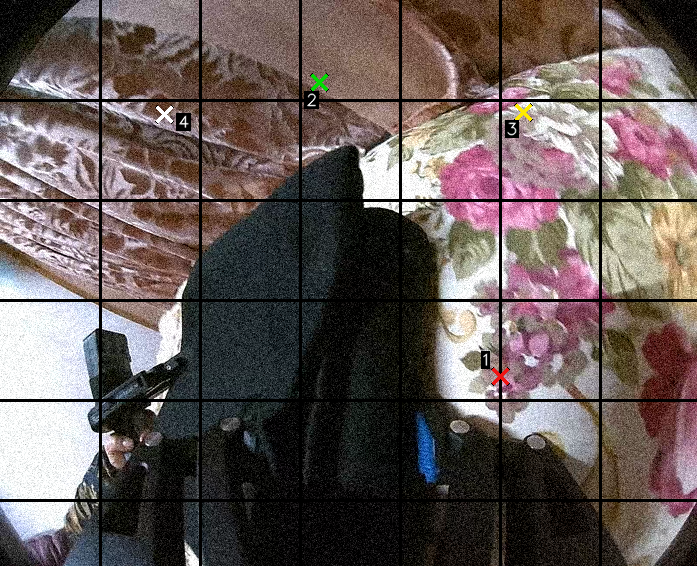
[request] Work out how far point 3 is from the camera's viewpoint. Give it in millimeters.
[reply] roughly 101mm
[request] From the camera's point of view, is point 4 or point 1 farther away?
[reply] point 4
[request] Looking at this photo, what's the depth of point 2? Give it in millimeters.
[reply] roughly 161mm
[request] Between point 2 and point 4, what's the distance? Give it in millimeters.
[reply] roughly 158mm
